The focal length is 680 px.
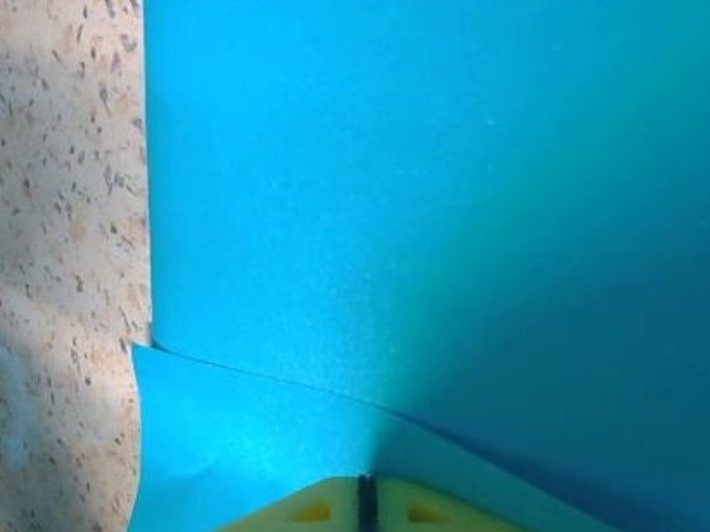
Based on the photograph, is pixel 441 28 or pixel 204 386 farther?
pixel 204 386

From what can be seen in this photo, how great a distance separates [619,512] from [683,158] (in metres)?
0.04

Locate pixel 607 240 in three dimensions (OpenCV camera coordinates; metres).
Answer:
(0.025, -0.002, 0.067)

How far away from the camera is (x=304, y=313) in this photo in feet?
0.32

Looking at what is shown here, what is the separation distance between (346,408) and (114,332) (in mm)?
59

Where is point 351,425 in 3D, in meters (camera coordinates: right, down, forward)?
(0.000, 0.022, 0.095)

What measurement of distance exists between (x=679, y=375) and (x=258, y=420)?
0.07 meters

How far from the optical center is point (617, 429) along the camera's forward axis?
70 mm

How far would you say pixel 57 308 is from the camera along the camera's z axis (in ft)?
0.48

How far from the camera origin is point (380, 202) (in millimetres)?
84

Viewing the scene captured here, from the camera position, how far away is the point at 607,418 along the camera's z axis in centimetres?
7.0

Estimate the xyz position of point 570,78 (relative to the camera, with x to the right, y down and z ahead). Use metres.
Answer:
(0.021, -0.018, 0.066)

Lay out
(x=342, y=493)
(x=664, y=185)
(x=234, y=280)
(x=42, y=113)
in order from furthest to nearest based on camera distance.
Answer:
(x=42, y=113)
(x=234, y=280)
(x=342, y=493)
(x=664, y=185)

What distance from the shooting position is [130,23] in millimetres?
109

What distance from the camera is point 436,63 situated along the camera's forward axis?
0.246ft

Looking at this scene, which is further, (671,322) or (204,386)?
(204,386)

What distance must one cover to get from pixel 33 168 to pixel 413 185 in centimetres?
9.5

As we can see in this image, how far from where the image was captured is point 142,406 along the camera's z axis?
13.1 centimetres

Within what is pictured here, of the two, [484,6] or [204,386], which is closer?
[484,6]

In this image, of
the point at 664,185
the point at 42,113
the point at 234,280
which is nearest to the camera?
the point at 664,185

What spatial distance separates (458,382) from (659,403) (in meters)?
0.02

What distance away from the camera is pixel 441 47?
74 millimetres

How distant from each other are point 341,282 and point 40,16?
0.273ft
